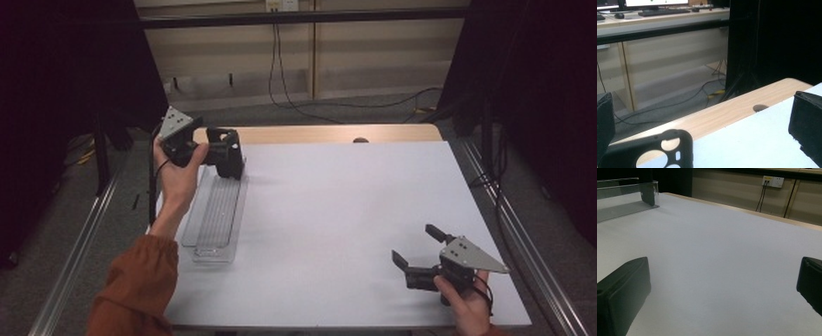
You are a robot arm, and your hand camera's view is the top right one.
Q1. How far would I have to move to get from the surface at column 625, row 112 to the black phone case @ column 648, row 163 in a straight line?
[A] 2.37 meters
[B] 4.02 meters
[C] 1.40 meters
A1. C

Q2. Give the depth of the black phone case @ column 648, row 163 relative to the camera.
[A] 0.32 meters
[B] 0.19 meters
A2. A

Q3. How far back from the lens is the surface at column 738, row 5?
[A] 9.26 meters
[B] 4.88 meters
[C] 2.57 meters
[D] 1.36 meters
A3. D

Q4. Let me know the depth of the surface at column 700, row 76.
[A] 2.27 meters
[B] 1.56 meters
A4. A

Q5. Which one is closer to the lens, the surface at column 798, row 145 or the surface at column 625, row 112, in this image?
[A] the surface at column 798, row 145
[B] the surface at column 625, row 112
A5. A

